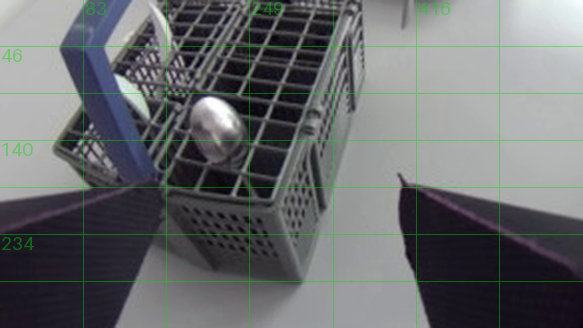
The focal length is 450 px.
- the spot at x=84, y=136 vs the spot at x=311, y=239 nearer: the spot at x=84, y=136
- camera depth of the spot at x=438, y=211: 87 millimetres
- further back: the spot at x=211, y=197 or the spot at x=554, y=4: the spot at x=554, y=4
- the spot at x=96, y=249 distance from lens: 75 millimetres
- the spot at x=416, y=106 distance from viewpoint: 381 millimetres
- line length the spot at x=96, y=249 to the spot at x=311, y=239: 240 millimetres
